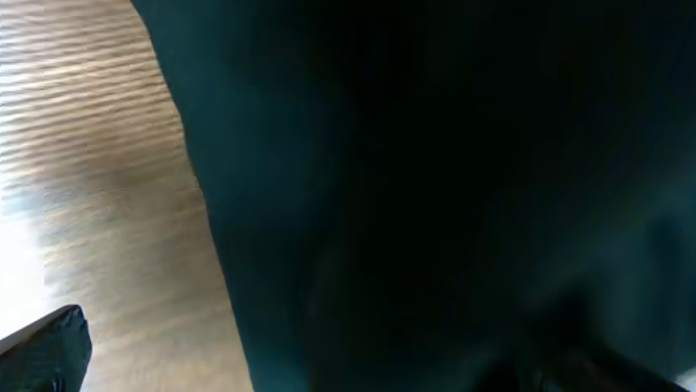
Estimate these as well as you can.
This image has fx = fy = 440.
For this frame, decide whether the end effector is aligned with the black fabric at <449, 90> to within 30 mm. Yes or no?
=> No.
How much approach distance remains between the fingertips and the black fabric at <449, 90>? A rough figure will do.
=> 0.05 m.
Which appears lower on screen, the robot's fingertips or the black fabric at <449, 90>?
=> The robot's fingertips.
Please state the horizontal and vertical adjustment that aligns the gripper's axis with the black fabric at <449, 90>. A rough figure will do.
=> Right 0.04 m and up 0.04 m.
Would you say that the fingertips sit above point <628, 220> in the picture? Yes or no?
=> No.
